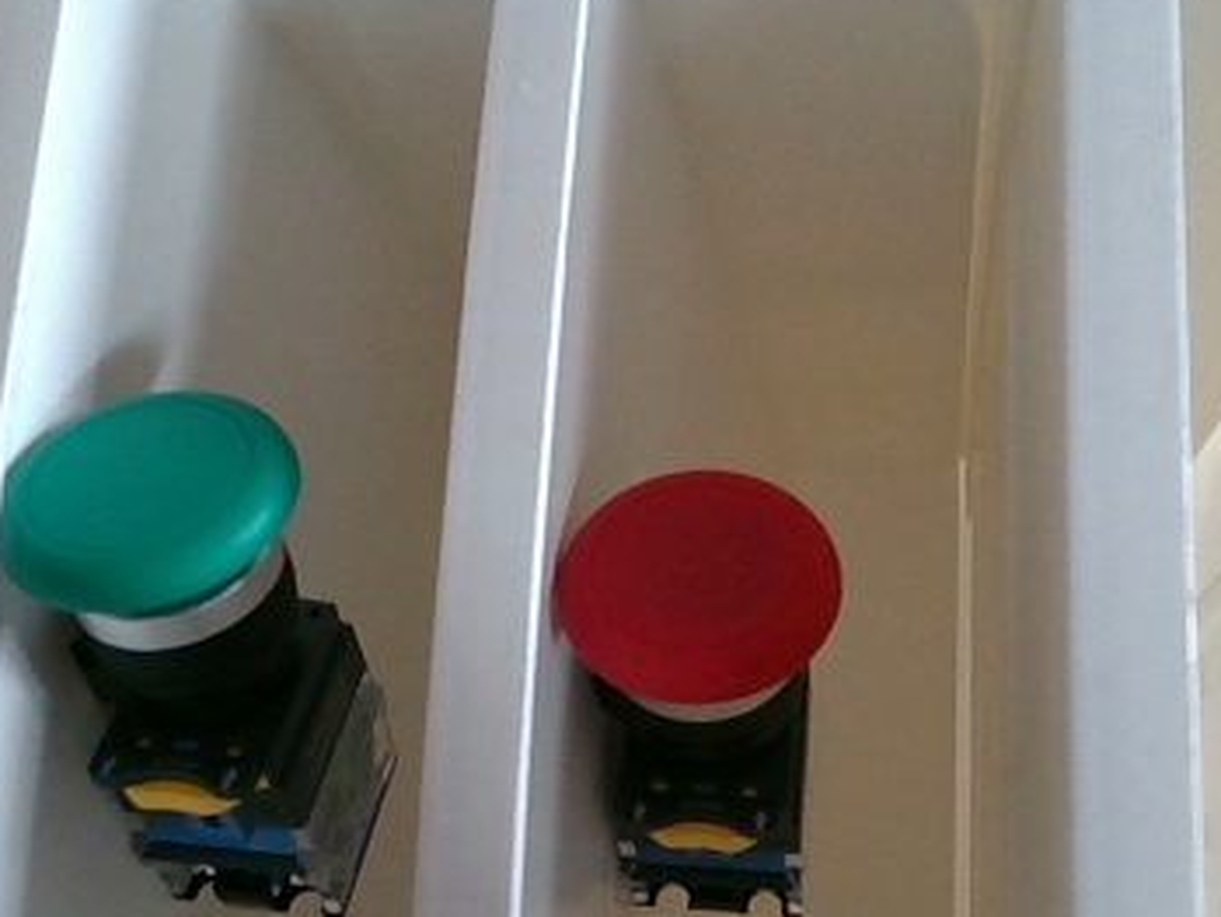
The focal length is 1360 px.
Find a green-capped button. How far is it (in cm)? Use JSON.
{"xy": [141, 503], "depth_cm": 16.6}
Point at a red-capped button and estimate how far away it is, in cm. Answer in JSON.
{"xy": [699, 587], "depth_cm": 17.9}
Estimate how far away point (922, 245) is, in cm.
29.8
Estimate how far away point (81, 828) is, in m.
0.184
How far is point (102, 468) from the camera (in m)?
0.168
